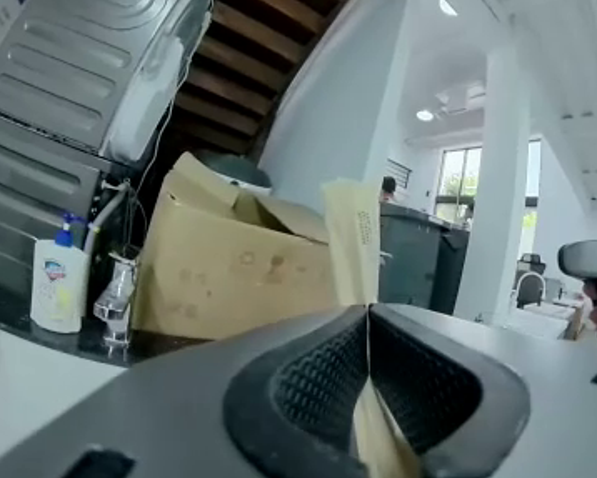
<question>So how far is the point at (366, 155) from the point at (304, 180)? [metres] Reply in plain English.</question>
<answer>My estimate is 0.52m.</answer>
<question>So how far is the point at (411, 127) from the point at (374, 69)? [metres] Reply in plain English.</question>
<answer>My estimate is 4.72m.</answer>
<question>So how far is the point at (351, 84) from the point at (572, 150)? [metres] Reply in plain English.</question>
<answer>My estimate is 3.34m.</answer>
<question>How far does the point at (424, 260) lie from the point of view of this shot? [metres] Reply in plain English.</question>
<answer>The point at (424, 260) sits about 1.21m away.</answer>
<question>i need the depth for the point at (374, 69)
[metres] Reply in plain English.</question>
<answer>Maybe 0.94m.</answer>
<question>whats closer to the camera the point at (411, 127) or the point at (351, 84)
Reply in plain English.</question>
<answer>It's the point at (351, 84).</answer>
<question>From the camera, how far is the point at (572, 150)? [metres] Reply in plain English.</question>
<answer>1.91m from the camera.</answer>
